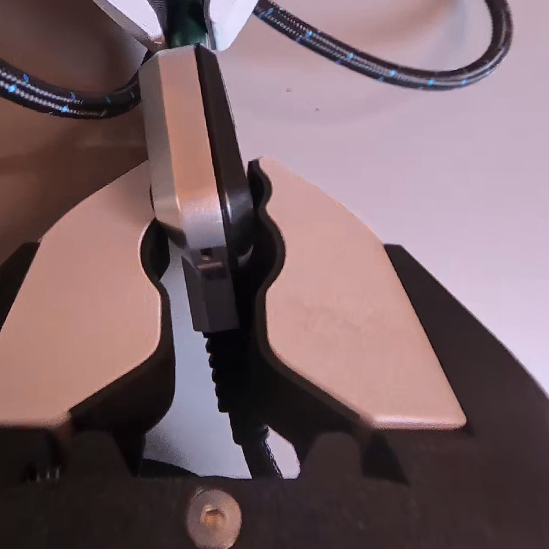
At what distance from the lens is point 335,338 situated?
0.079m

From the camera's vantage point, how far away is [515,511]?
0.064 meters

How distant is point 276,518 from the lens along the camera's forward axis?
0.055 m

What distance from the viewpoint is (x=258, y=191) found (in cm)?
12.1

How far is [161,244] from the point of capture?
10.0 cm

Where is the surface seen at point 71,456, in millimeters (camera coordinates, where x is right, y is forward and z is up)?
(-26, 60, -22)

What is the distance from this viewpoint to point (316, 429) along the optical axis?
75 millimetres

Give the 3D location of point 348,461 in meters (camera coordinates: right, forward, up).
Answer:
(0.008, 0.065, -0.022)

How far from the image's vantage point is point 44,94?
3.72 inches

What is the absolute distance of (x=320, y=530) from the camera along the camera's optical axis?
0.181 ft

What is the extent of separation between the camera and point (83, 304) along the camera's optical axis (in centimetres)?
7.9
